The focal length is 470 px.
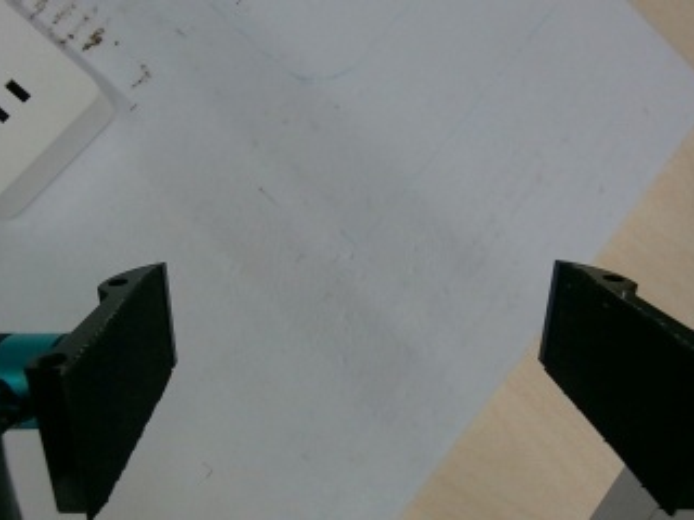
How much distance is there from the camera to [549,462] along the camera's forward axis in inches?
12.16

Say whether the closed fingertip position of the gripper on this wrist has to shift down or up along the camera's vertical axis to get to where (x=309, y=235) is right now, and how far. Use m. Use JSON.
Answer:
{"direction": "up", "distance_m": 0.021}

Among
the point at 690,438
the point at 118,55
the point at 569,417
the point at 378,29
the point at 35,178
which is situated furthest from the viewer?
the point at 569,417

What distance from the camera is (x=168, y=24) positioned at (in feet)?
0.858

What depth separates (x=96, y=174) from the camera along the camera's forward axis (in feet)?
0.813

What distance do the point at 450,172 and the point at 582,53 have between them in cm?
12.6

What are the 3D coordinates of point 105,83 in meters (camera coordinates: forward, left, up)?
(0.252, 0.135, 0.099)

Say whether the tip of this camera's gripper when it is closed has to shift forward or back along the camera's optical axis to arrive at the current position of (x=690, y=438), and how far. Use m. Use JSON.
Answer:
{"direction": "back", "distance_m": 0.041}

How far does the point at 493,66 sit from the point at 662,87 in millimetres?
122

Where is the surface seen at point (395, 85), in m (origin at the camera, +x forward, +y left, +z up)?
(0.290, -0.029, 0.107)

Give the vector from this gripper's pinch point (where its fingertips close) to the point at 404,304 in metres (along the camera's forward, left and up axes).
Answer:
(0.171, -0.034, -0.020)

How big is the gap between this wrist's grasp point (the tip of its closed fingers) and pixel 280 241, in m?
0.161

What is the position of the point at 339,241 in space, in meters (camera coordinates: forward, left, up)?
(0.277, 0.005, 0.011)

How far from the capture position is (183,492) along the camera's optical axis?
0.816 ft

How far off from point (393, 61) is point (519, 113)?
0.087m

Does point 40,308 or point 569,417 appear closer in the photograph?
point 40,308

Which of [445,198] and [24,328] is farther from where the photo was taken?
[445,198]

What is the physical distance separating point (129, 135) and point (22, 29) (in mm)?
68

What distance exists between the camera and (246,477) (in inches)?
10.10

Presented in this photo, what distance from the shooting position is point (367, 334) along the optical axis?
0.277m

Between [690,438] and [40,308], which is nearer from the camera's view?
[690,438]

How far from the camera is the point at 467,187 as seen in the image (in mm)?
297

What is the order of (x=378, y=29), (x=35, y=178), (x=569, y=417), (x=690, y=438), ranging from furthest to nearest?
(x=569, y=417) > (x=378, y=29) > (x=35, y=178) > (x=690, y=438)

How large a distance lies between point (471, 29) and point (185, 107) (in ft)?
0.609

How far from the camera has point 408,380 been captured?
281 millimetres

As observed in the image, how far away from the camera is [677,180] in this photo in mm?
348

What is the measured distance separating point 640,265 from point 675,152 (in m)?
0.086
